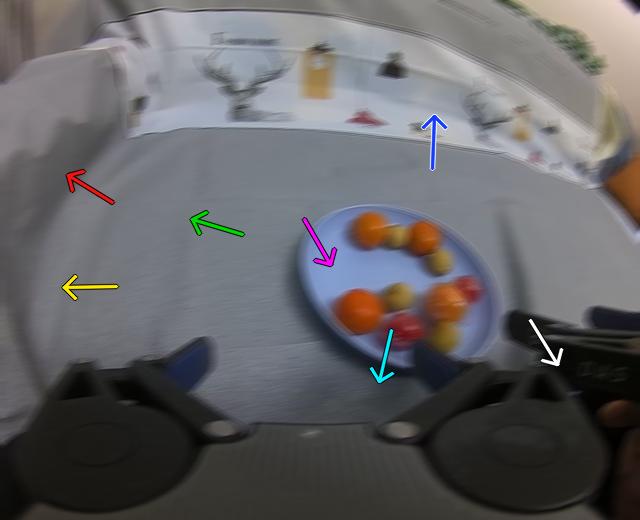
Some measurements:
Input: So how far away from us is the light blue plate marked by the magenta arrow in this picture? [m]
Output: I'd say 0.290m.
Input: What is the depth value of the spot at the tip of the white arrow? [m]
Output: Estimated at 0.104m.
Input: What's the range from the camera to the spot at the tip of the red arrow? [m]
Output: The spot at the tip of the red arrow sits about 0.241m away.
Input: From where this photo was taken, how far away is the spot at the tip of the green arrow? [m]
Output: Around 0.304m.
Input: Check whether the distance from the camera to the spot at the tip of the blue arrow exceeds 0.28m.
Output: yes
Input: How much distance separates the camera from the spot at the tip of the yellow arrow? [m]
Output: It's 0.209m away.
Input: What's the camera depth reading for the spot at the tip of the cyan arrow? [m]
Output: The spot at the tip of the cyan arrow sits about 0.216m away.
